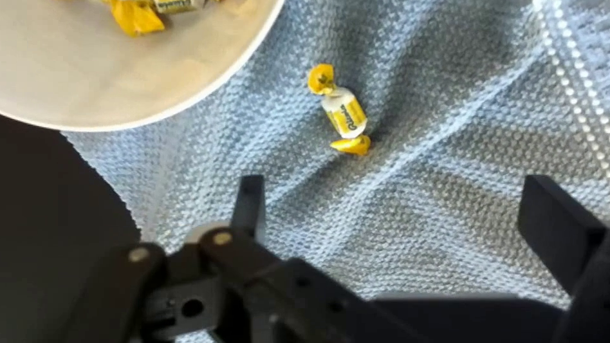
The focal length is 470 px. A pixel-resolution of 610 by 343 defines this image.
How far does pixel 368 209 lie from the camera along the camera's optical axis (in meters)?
0.257

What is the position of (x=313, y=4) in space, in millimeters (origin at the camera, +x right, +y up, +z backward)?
(4, 73, -202)

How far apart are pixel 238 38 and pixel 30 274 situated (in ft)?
0.764

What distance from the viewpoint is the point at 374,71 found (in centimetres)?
21.9

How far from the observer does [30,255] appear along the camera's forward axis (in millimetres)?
297

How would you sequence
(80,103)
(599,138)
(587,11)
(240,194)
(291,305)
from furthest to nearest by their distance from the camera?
(599,138) > (587,11) > (80,103) > (240,194) > (291,305)

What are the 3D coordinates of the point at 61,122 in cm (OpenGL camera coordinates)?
(-8.8, 1.8, -17.0)

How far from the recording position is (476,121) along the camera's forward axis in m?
0.234

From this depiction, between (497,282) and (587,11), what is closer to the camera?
(587,11)

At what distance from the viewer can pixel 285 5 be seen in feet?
0.685

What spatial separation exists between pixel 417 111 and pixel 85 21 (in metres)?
0.157

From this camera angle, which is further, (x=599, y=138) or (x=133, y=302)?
(x=599, y=138)

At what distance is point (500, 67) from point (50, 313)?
0.309m

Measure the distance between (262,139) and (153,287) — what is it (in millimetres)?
138

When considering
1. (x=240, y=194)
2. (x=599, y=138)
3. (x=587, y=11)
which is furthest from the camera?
(x=599, y=138)

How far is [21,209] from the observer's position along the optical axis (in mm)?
282

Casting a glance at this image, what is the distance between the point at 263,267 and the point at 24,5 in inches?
6.78

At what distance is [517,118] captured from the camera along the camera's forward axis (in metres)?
0.230

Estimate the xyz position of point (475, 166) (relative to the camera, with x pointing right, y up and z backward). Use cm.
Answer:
(8.7, 0.3, -24.0)

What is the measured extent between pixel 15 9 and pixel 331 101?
0.457 feet

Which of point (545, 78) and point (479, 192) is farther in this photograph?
point (479, 192)

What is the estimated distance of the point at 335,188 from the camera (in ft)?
0.805

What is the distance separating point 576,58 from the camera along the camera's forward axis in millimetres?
215
